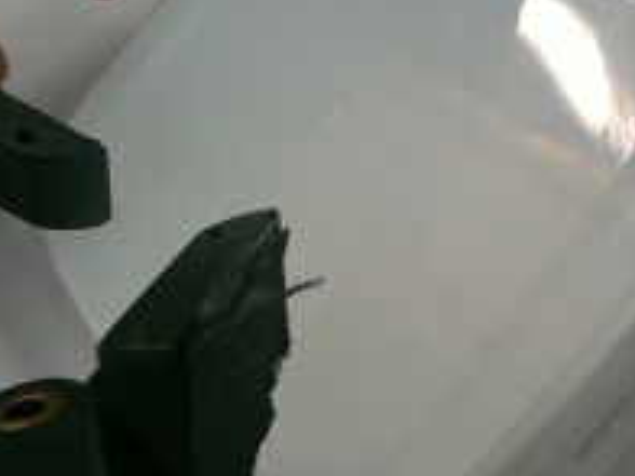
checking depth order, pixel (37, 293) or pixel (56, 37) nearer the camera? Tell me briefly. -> Pixel (37, 293) is the nearer one.
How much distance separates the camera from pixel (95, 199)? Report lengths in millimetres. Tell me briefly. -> 125 millimeters or so.
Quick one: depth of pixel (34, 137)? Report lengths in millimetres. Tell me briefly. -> 122 millimeters or so.
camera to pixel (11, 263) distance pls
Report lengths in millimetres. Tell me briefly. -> That's 261 millimeters.
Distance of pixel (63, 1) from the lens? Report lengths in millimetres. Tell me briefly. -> That's 328 millimeters.
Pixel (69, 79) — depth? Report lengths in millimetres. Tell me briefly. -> Depth: 298 millimeters.
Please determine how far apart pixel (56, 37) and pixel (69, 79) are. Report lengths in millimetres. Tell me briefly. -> approx 32 millimeters
